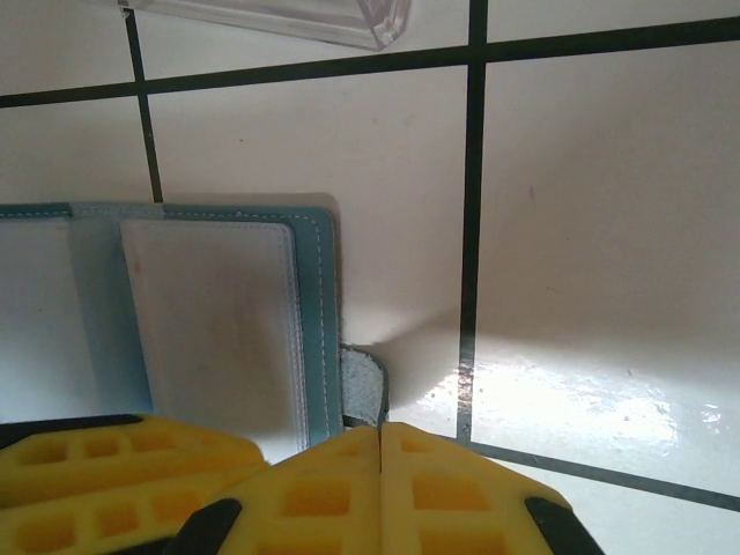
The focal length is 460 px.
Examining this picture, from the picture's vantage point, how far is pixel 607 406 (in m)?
0.110

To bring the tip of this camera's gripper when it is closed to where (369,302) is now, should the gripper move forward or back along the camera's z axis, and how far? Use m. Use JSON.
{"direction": "forward", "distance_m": 0.034}

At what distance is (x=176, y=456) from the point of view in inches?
4.53

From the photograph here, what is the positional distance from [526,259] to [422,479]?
59 millimetres

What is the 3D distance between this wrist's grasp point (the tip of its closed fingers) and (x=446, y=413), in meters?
0.039

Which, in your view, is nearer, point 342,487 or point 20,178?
point 342,487

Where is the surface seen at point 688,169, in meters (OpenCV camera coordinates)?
(0.064, -0.023, 0.091)

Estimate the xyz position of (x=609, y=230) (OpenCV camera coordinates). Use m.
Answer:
(0.052, -0.011, 0.099)

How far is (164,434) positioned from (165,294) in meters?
0.045

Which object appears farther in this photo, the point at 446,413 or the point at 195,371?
the point at 195,371

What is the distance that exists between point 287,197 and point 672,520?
129 mm

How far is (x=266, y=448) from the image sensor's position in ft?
0.488

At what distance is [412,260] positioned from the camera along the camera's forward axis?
11.8 centimetres

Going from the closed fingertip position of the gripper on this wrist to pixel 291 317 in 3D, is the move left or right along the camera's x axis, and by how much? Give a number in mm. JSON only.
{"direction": "left", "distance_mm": 24}

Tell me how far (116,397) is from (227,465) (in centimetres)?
7.1

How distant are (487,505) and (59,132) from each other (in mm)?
173

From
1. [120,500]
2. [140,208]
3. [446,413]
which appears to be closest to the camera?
[120,500]

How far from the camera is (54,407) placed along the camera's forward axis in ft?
0.553

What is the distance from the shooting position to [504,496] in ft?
0.206

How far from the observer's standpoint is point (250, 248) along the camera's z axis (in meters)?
0.132

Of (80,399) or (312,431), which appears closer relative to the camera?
(312,431)

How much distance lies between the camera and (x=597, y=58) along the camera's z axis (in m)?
0.091

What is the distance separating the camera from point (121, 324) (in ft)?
0.527

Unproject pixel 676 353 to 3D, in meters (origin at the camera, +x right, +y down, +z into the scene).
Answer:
(0.068, 0.016, 0.101)

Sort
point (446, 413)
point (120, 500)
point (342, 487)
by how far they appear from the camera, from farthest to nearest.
point (446, 413) > point (120, 500) > point (342, 487)

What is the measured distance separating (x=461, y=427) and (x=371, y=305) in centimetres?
4.2

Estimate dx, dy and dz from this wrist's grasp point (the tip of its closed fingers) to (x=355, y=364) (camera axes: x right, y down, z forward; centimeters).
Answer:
(-0.6, -1.1, 3.9)
